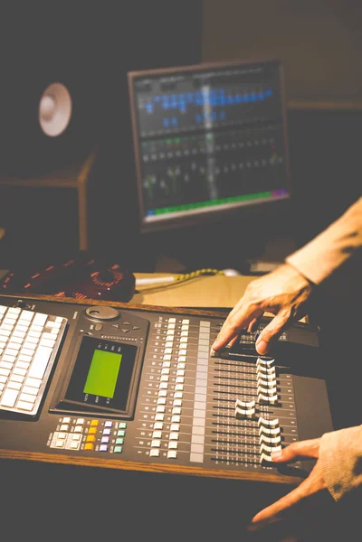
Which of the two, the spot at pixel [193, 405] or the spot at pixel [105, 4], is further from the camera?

The spot at pixel [105, 4].

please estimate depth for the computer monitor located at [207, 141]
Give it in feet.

6.1 feet.

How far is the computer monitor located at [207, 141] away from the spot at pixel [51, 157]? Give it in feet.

1.1 feet.

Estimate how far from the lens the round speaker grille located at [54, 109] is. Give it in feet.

6.0 feet.

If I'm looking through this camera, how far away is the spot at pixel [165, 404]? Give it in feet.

4.4 feet.

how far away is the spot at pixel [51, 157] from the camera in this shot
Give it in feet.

6.1 feet.

